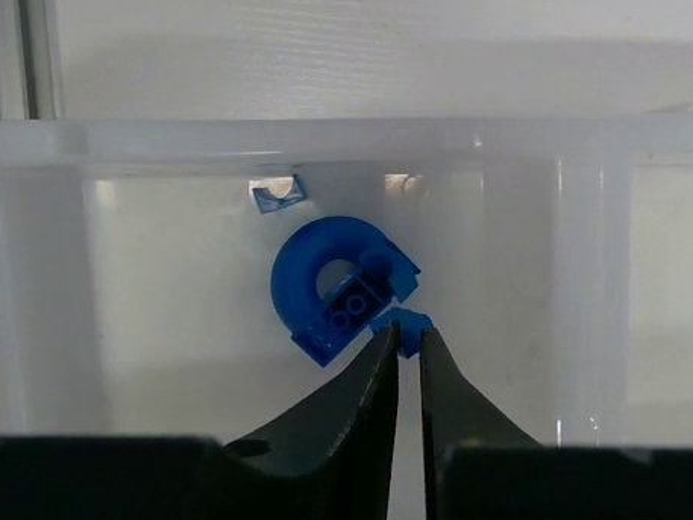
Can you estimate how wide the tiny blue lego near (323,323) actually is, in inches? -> 1.8 in
